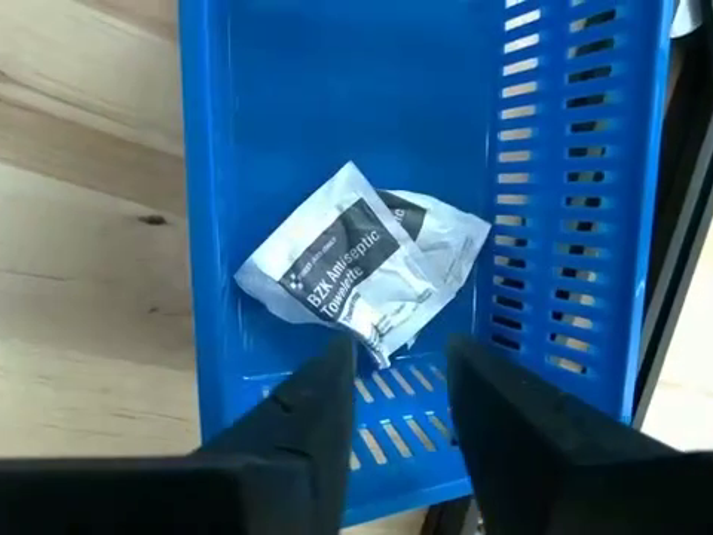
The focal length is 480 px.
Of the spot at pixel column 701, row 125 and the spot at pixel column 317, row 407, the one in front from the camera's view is the spot at pixel column 317, row 407.
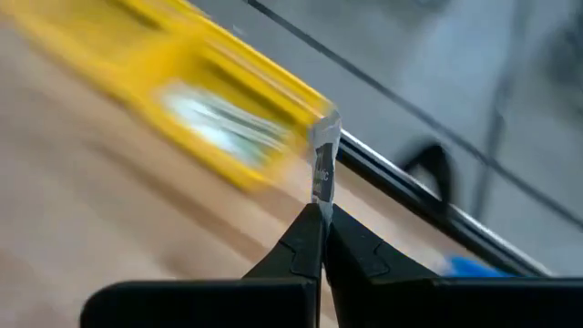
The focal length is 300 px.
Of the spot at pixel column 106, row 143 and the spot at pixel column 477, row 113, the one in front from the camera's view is the spot at pixel column 106, row 143.
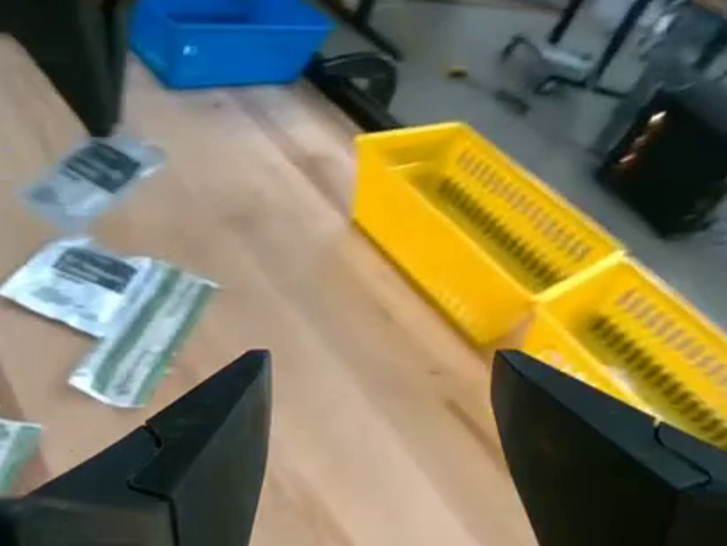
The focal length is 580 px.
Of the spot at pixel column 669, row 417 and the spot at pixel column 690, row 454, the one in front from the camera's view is the spot at pixel column 690, row 454.
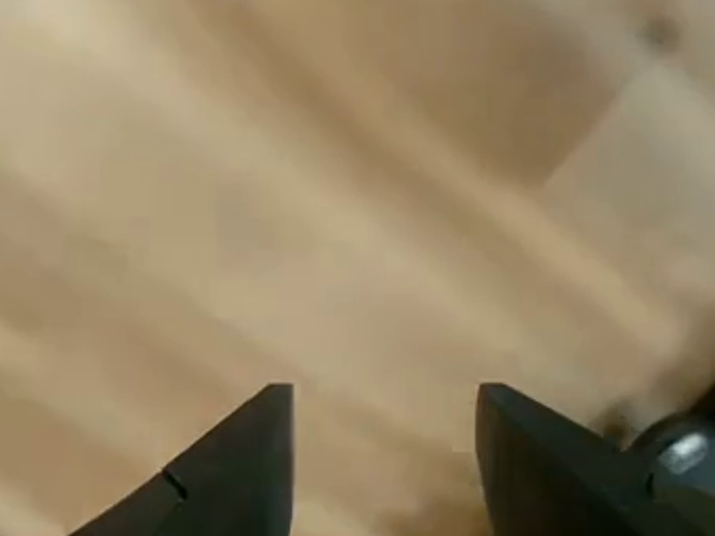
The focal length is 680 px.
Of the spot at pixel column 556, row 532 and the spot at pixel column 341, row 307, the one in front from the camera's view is the spot at pixel column 556, row 532.
